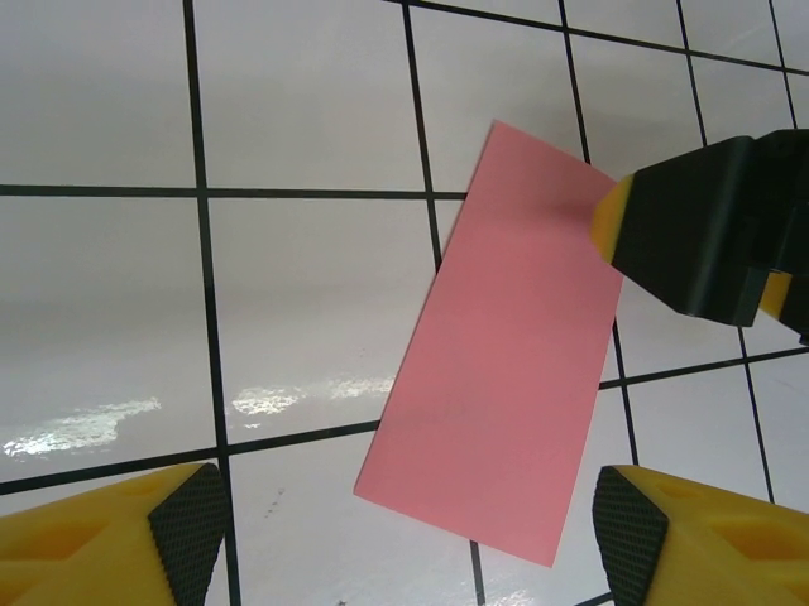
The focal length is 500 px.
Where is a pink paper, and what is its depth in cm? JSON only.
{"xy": [478, 445], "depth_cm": 22.6}
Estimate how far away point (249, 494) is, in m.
0.187
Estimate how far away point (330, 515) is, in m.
0.197
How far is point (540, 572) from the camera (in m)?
0.228
